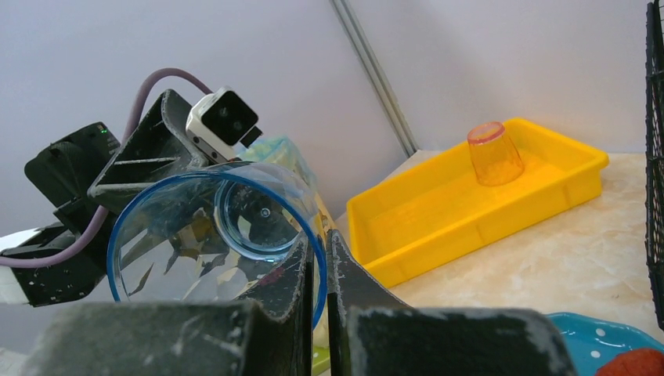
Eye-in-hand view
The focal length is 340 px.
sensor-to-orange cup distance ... 57.5 cm.
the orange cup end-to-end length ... 11.0 cm.
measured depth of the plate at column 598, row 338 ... 30.8 cm.
